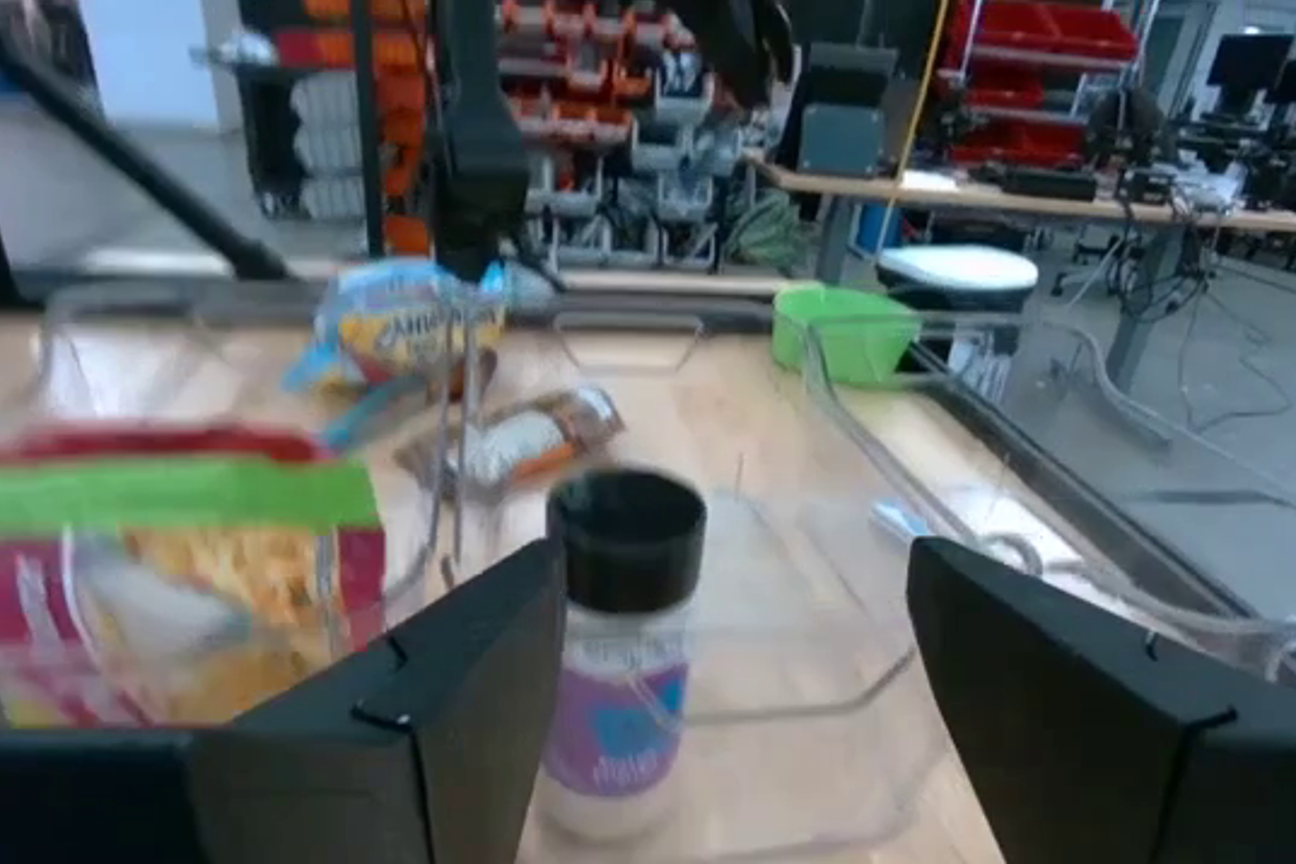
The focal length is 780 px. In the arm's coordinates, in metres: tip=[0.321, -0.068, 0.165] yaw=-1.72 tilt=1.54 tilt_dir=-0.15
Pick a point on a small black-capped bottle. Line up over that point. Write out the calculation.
Small black-capped bottle: pixel (616, 626)
Going straight down, the gripper lands: below the image
Offset right in the image ≈ -0.016 m
Offset up in the image ≈ 0.075 m
Image right, in the arm's axes = (cos(yaw), sin(yaw)) = (cos(-1.72), sin(-1.72)) = (-0.149, -0.989)
Image up, in the arm's axes = (-sin(yaw), cos(yaw)) = (0.989, -0.149)
Move = offset right · image right + offset up · image up = -0.016 · (-0.149, -0.989) + 0.075 · (0.989, -0.149) = (0.077, 0.005) m
New position = tip + move = (0.321, -0.068) + (0.077, 0.005) = (0.398, -0.063) m
Distance to move = √(0.077² + 0.005²) = 0.077 m
Lined up to begin with (within 0.02 m)? 0.077 ≥ 0.02, so no
